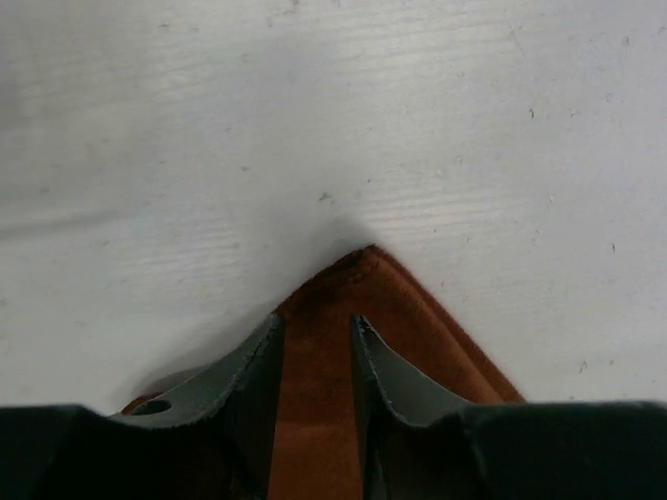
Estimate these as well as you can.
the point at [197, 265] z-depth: 169 mm
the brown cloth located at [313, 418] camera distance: 194 mm
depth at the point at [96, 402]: 191 mm
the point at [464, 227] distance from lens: 172 mm
